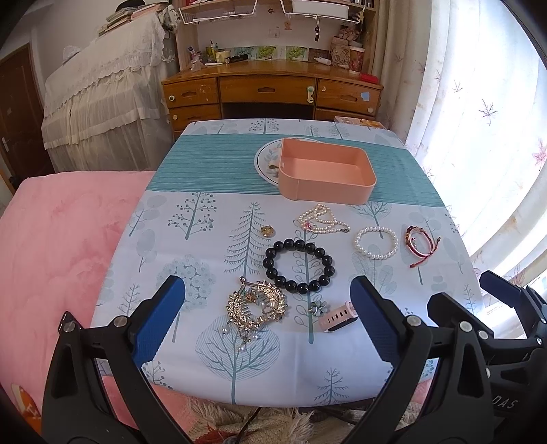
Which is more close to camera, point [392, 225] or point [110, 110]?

point [392, 225]

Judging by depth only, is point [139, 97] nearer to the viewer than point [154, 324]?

no

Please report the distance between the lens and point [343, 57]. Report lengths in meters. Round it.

1.01 m

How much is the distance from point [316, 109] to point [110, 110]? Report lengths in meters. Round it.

1.24 m

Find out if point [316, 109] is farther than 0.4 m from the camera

yes

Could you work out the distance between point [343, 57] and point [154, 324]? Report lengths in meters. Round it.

1.51 m

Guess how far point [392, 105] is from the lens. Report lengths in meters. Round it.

0.84 m

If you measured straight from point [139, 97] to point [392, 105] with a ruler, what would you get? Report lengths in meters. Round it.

1.39 m

